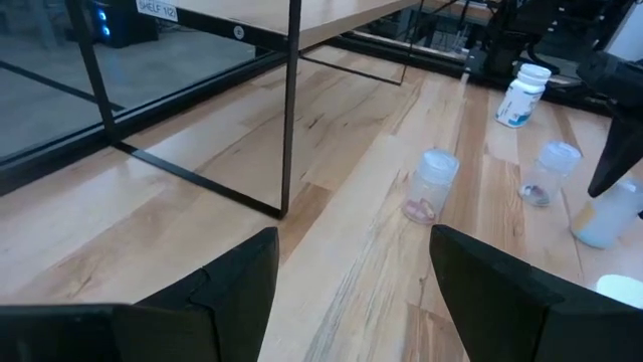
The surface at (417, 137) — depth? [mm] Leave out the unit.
430
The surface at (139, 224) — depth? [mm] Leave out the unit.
254
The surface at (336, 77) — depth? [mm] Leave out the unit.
572
